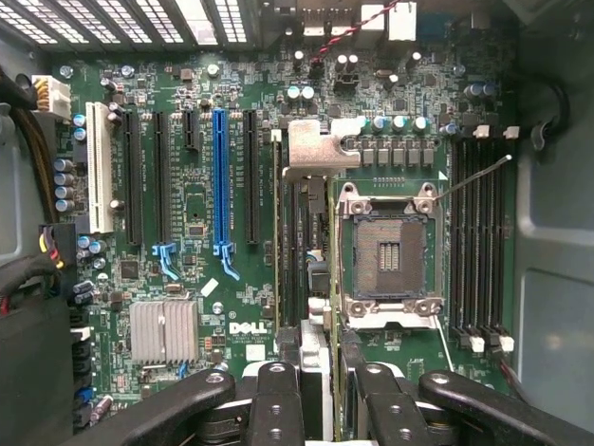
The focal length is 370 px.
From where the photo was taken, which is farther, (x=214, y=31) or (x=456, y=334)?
(x=456, y=334)

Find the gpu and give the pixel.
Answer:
(320, 274)

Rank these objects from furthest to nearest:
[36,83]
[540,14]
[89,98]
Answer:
[89,98]
[36,83]
[540,14]

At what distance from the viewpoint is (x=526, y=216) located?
25.9 centimetres

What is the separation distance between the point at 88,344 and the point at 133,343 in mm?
35

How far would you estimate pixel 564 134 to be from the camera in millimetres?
226

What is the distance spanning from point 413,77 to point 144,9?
0.573ft

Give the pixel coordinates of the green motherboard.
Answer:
[197, 199]

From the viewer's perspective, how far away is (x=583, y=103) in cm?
21.1

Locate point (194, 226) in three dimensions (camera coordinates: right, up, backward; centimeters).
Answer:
(-7.2, -0.2, -26.0)

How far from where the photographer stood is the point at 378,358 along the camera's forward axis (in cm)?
26.6

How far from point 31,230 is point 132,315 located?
0.281 feet

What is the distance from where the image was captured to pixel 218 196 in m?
0.25

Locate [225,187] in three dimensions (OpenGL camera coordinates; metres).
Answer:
(-0.049, 0.024, -0.254)

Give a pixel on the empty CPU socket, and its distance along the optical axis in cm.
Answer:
(388, 253), 26.2 cm

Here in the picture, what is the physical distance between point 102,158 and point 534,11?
10.71 inches

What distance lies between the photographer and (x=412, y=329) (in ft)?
0.87

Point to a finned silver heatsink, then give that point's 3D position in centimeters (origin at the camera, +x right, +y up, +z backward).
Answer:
(164, 330), at (-9.2, -7.5, -25.7)

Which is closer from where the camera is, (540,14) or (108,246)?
(540,14)

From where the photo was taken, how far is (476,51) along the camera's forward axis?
261mm

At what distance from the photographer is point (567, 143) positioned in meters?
0.22
